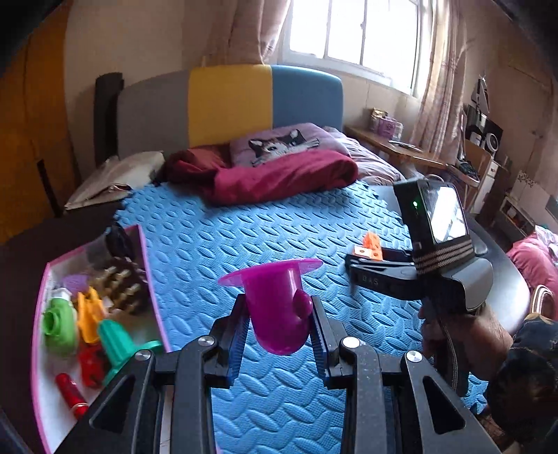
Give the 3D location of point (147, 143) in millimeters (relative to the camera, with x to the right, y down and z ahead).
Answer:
(-592, -458, 769)

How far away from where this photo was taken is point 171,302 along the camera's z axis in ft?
0.699

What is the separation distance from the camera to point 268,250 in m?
0.289

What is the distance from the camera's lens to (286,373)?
0.553ft

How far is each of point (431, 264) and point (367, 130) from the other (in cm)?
141.8

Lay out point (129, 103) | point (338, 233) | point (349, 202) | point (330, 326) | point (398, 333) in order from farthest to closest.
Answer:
point (129, 103), point (349, 202), point (338, 233), point (398, 333), point (330, 326)

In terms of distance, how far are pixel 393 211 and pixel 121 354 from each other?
500mm

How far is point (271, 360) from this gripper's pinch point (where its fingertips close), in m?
0.087

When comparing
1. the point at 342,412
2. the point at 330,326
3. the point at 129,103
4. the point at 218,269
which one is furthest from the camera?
the point at 129,103

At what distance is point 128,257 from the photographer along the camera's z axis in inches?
8.99

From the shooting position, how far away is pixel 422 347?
0.548ft

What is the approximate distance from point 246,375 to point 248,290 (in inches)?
4.42

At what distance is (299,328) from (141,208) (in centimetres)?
38.7

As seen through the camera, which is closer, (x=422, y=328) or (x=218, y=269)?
(x=422, y=328)

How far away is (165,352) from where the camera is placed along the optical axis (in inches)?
5.96

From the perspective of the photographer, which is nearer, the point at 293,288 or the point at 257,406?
the point at 293,288

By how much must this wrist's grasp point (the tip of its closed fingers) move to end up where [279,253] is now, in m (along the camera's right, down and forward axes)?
(0.003, -0.023, 0.156)

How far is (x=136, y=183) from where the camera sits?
1.645ft

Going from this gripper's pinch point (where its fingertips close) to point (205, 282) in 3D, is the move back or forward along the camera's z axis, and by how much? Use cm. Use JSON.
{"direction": "forward", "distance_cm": 10.9}

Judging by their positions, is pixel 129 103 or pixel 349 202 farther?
pixel 129 103

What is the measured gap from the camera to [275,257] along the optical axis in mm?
280

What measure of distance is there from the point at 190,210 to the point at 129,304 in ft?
0.699

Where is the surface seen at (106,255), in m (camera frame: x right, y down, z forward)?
(-0.218, 0.015, 0.209)

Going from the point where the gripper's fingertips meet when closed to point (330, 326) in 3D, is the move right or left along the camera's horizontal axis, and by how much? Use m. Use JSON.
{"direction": "right", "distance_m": 0.023}

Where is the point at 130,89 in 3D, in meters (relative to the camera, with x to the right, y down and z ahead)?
(-0.695, -0.730, 0.627)

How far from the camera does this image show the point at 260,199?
0.374 meters

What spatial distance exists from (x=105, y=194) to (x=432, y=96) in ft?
6.499
